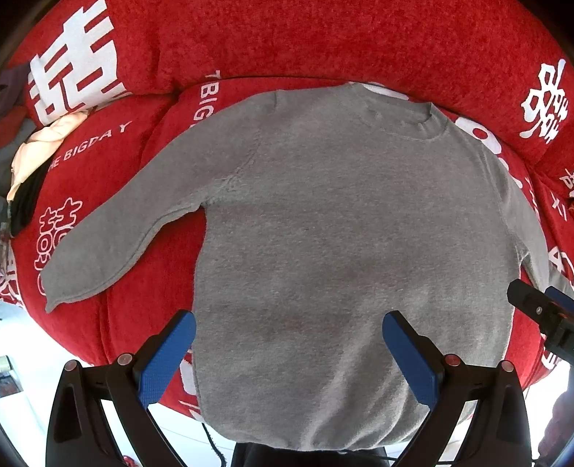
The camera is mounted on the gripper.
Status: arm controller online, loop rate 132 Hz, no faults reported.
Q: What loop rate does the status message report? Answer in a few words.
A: 132 Hz
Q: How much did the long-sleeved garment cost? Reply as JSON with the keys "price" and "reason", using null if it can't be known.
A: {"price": null, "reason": "The photo does not show what the garment cost."}
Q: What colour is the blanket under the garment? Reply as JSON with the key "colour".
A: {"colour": "red"}
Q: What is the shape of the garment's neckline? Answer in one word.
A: Round
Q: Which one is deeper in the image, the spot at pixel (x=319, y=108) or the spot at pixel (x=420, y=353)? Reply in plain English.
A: For the spot at pixel (x=420, y=353) versus the spot at pixel (x=319, y=108), the deeper object is the spot at pixel (x=319, y=108).
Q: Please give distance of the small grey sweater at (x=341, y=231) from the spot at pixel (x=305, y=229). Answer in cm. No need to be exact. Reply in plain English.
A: Going straight from the small grey sweater at (x=341, y=231) to the spot at pixel (x=305, y=229) covers 3 cm.
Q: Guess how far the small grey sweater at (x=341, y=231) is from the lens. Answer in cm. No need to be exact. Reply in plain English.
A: Measured from the camera, the small grey sweater at (x=341, y=231) is 21 cm away.
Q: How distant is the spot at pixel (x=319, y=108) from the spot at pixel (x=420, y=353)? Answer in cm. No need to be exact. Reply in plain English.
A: A straight line from the spot at pixel (x=420, y=353) to the spot at pixel (x=319, y=108) would be 28 cm long.
